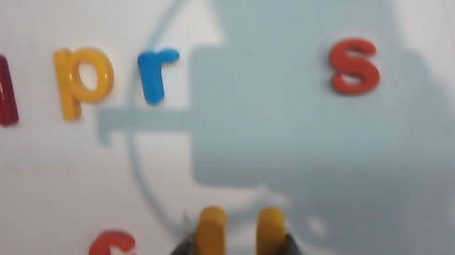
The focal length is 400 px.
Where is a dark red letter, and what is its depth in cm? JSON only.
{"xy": [351, 65], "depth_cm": 16.2}
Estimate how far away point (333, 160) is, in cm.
17.8
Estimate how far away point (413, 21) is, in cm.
16.1
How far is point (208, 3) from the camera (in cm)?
16.5
